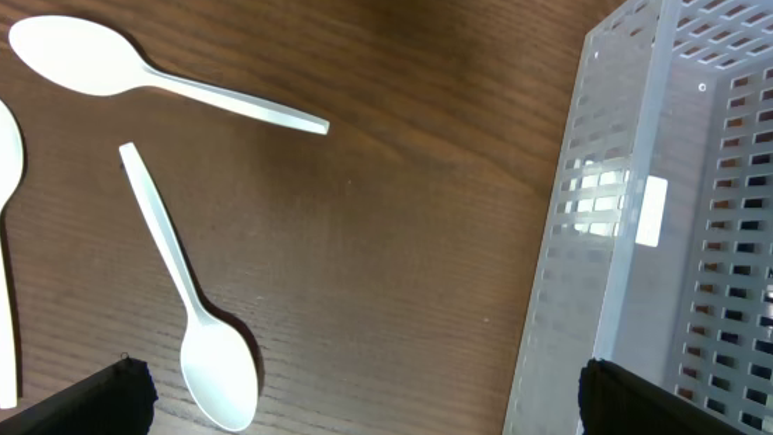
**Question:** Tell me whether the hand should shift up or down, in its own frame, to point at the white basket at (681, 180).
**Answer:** Down.

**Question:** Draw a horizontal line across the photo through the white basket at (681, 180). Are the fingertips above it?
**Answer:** No.

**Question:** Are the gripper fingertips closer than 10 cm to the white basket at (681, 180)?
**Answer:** No.

